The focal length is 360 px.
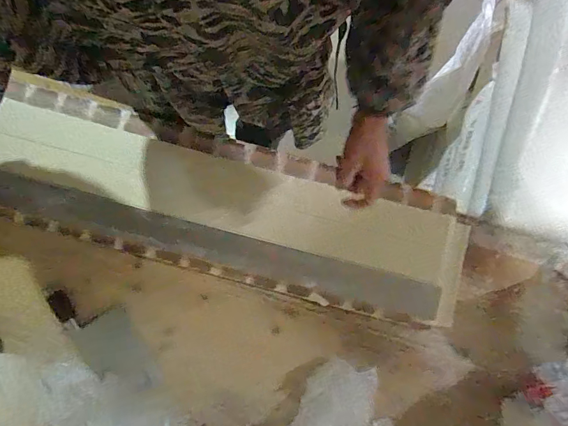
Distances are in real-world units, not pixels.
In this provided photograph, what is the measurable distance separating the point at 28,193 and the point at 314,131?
58.3cm

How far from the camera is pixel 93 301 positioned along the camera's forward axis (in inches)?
28.93

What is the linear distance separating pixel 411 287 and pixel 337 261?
0.493 feet

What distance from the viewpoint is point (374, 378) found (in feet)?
2.426

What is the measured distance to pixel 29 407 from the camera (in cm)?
64.4

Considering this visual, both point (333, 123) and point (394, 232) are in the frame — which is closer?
point (394, 232)

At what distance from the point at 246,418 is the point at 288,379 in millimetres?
112

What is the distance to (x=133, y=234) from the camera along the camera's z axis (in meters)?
0.727

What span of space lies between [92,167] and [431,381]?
2.701 ft

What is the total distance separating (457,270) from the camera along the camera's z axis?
0.764 metres

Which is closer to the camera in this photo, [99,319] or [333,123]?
[99,319]

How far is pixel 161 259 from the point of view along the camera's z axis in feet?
2.410

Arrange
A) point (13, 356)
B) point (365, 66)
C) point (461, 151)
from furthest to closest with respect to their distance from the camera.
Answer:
1. point (461, 151)
2. point (13, 356)
3. point (365, 66)

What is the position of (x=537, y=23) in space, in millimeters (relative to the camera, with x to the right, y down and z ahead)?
(631, -473, 918)

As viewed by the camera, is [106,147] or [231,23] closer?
[231,23]

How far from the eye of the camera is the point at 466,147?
1073 millimetres

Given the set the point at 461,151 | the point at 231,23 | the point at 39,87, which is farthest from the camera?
the point at 461,151

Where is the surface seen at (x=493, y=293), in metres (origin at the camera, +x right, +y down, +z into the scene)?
(0.436, 0.167, 0.776)

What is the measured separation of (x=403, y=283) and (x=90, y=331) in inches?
24.78

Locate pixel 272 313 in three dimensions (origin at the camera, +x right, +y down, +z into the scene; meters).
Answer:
(-0.023, 0.204, 0.746)

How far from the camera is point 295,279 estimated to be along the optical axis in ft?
2.432

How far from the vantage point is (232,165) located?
0.741m

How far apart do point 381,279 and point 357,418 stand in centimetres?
26.0
